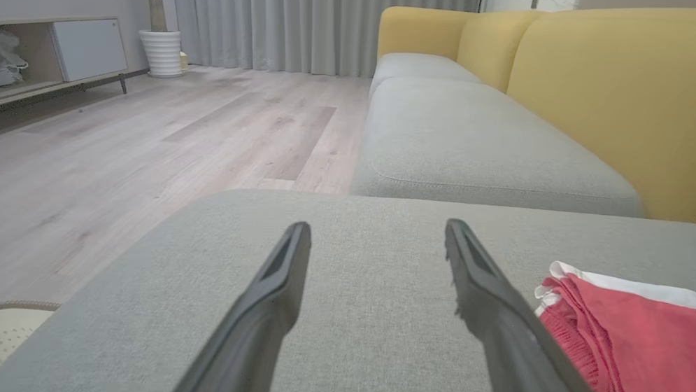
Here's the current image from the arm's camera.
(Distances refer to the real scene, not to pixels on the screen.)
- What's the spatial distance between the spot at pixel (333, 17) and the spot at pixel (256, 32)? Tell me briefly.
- Around 0.82 meters, point to point.
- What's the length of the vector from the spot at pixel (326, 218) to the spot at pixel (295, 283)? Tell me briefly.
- Around 0.33 meters, point to point.
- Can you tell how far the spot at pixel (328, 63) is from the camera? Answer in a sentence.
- I'd estimate 3.69 meters.
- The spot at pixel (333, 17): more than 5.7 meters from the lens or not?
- No
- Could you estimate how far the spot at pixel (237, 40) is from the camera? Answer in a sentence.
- The camera is 3.69 meters from the spot at pixel (237, 40).
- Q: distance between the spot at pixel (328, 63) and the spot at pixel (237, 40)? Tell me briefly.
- ~0.97 meters
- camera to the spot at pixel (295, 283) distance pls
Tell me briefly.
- Somewhere near 0.09 meters.
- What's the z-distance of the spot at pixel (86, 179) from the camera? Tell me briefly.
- Roughly 1.32 meters from the viewpoint.
